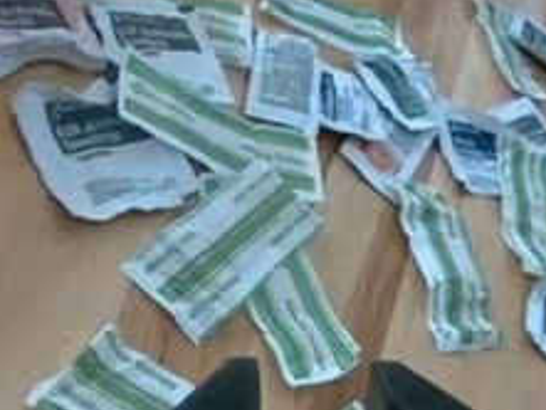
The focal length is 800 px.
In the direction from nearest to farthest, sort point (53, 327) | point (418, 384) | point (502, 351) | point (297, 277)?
point (418, 384) → point (53, 327) → point (297, 277) → point (502, 351)

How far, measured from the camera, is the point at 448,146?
1.288 ft

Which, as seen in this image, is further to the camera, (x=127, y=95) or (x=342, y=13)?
(x=342, y=13)

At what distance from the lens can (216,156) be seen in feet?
0.99

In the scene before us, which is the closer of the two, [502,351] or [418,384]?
[418,384]

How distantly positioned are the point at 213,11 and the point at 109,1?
0.05 m

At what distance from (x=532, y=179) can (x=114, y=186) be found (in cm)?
23.4

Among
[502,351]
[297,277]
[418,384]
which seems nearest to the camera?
[418,384]

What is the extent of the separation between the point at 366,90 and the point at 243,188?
0.372 feet

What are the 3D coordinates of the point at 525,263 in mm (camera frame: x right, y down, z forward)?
(113, 26, 364)

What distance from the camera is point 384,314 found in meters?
0.30

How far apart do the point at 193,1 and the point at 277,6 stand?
52 mm

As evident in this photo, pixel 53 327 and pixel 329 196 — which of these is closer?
pixel 53 327

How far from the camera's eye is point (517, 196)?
397 mm

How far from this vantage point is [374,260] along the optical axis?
316 mm

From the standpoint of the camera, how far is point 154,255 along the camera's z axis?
260mm

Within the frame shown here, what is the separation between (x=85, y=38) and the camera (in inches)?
12.03

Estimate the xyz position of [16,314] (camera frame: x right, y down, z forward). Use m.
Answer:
(-0.073, 0.031, 0.222)

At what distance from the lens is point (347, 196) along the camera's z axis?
33.3cm

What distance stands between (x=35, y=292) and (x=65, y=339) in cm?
1.7

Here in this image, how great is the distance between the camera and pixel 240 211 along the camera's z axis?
29.1 cm

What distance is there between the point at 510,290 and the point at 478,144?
0.294 ft

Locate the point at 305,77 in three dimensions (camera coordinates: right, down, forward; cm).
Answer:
(1.4, -5.6, 36.2)
